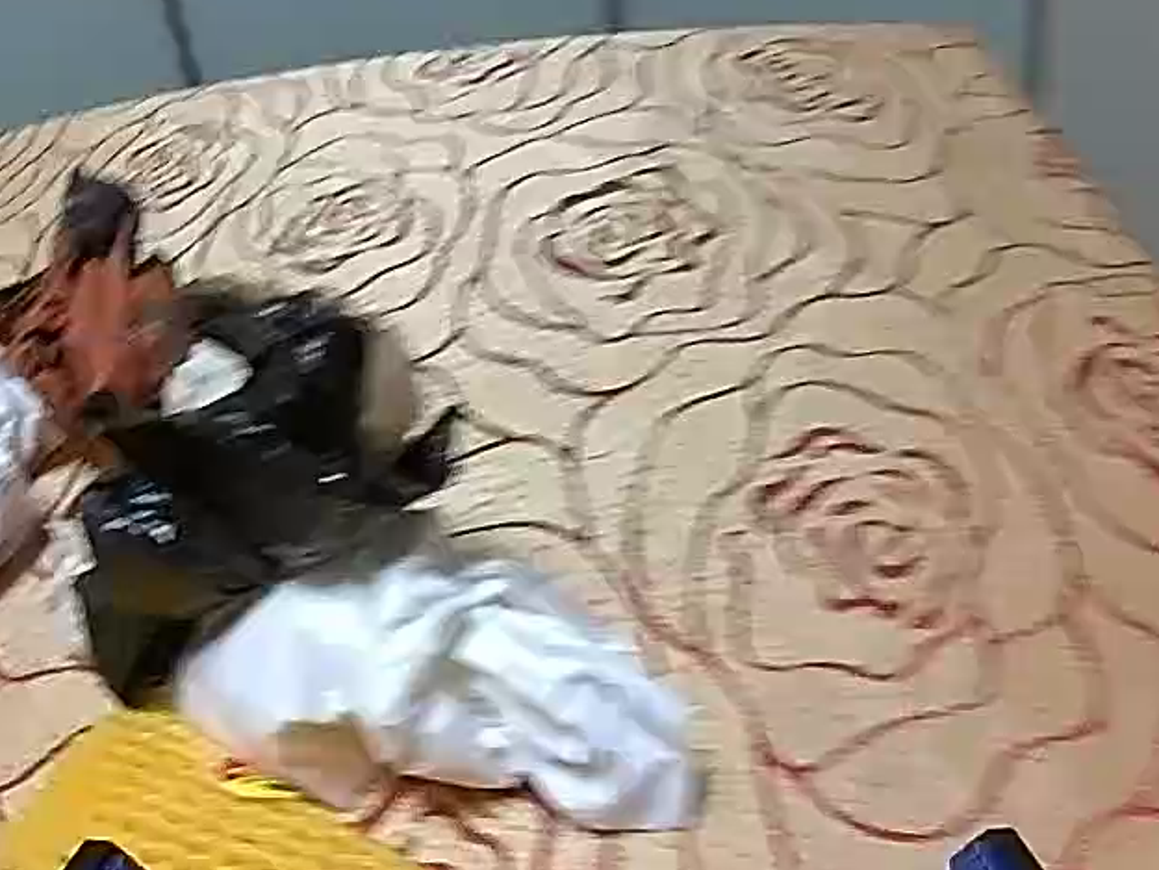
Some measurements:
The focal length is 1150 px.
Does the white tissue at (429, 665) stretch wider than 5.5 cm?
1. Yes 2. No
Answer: 2. No
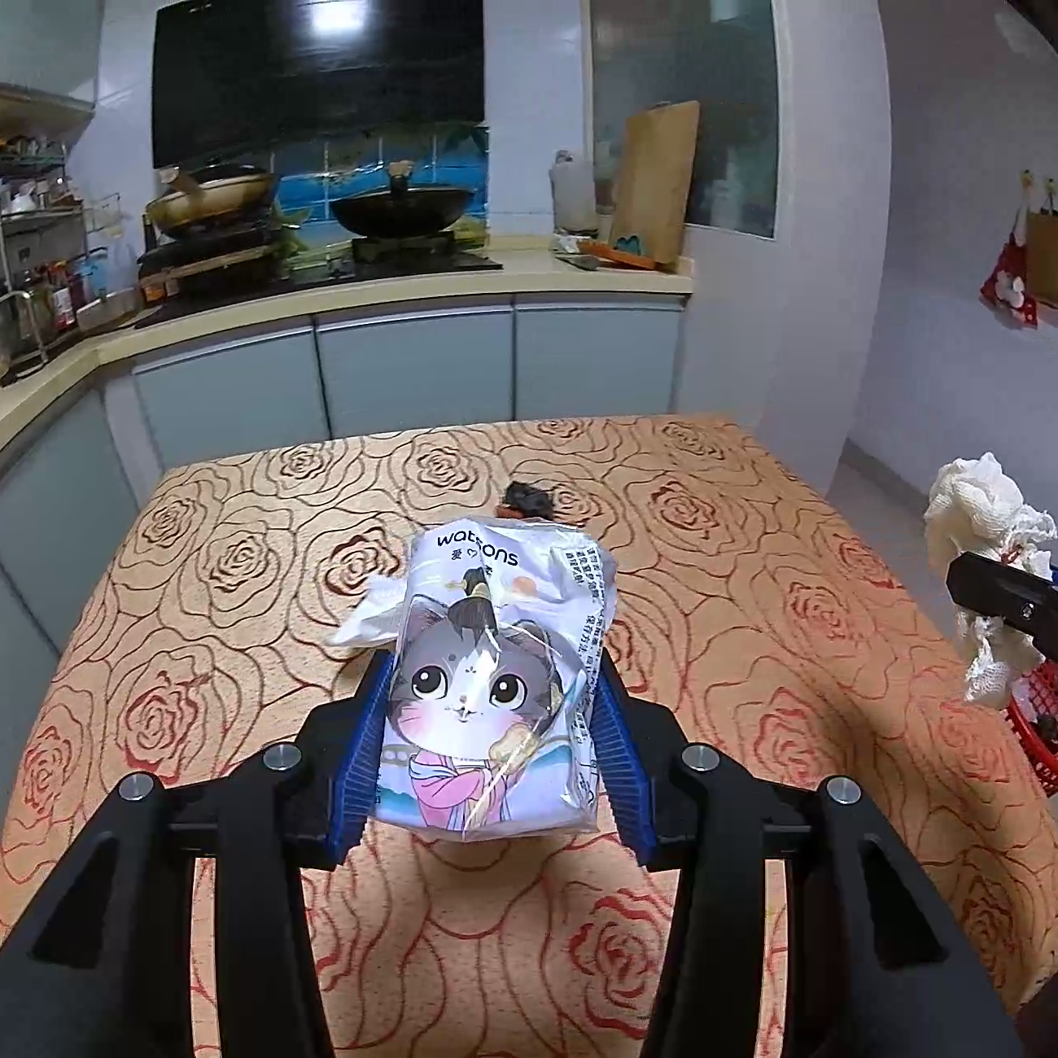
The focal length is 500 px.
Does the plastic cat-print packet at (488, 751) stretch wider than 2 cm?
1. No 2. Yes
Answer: 2. Yes
